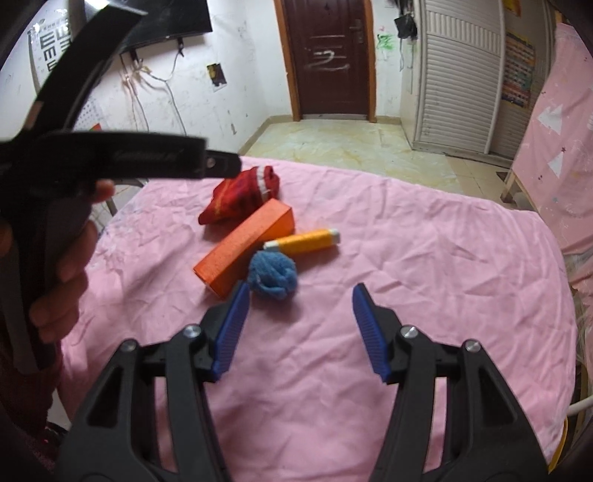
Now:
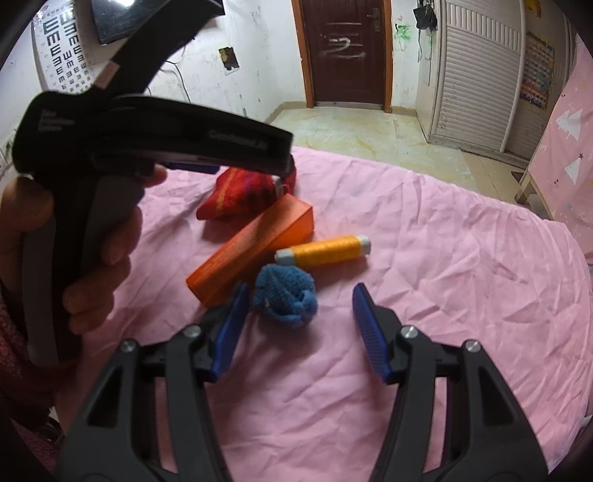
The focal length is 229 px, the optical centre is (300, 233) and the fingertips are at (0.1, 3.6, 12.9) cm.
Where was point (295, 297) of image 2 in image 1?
[280, 273]
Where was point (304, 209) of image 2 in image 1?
[285, 209]
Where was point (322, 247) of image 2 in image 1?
[300, 238]
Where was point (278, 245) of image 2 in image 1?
[266, 238]
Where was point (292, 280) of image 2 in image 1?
[277, 261]
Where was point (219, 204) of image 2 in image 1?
[217, 210]
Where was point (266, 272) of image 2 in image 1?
[257, 256]
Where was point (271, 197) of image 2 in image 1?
[258, 202]
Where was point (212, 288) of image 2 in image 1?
[214, 272]
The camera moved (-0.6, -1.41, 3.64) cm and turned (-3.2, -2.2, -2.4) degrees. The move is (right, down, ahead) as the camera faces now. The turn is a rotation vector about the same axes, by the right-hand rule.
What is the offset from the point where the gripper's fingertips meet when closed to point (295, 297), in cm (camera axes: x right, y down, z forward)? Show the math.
Same point in image 1: (280, 273)
Lens distortion: small
With the camera's turn undone = (280, 273) rotated by (3.2, 2.2, 2.4) degrees = (288, 259)
Disparity in y = 259 − 297 = -38 px
Pixels from centre = 259 − 233 = 26 px
Depth = (focal length × move down − pixels from centre × move ahead) ÷ disparity = (229 × (-1.41) − 26 × 3.64) ÷ (-38) = (-322.89 − 94.64) ÷ (-38) = -417.53 ÷ (-38) = 11.0 cm
Right of the camera = (x − centre x) × depth ÷ focal length = (295 − 300) × 11.0 ÷ 229 = -0.2 cm
Down from the camera = (y − centre y) × depth ÷ focal length = (297 − 233) × 11.0 ÷ 229 = 3.1 cm
From the fingertips = (right, down, depth) − fingertips = (-0.2, 3.1, 11.0) − (0.1, 3.6, 12.9) = (-0.3, -0.5, -1.9) cm
Between the fingers? yes
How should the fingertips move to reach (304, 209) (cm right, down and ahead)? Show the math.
Same point in image 1: (285, 209)
Lens distortion: small
With the camera's turn undone = (285, 209) rotated by (3.2, 2.2, 2.4) degrees = (295, 196)
Disparity in y = 196 − 209 = -13 px
Pixels from centre = 196 − 233 = -37 px
Depth = (focal length × move down − pixels from centre × move ahead) ÷ disparity = (229 × (-1.41) − (-37) × 3.64) ÷ (-13) = (-322.89 − (-134.68)) ÷ (-13) = -188.21 ÷ (-13) = 14.5 cm
Right of the camera = (x − centre x) × depth ÷ focal length = (304 − 300) × 14.5 ÷ 229 = 0.3 cm
Down from the camera = (y − centre y) × depth ÷ focal length = (209 − 233) × 14.5 ÷ 229 = -1.5 cm
From the fingertips = (right, down, depth) − fingertips = (0.3, -1.5, 14.5) − (0.1, 3.6, 12.9) = (0.2, -5.1, 1.6) cm
Between the fingers? no
